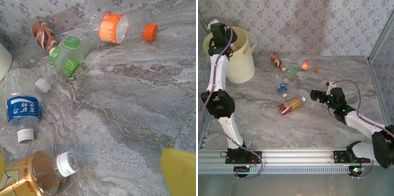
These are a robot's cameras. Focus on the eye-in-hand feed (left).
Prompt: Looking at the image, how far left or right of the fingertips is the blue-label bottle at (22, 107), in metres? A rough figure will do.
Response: 0.11 metres to the left.

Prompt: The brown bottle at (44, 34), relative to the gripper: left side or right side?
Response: Left.

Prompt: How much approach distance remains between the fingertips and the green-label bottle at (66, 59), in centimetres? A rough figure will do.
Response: 28 centimetres.

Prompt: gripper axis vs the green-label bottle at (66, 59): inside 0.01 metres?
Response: No.

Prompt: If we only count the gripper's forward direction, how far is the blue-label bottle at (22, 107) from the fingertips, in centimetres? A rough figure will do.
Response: 20 centimetres.

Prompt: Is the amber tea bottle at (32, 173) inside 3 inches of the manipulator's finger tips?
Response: No.

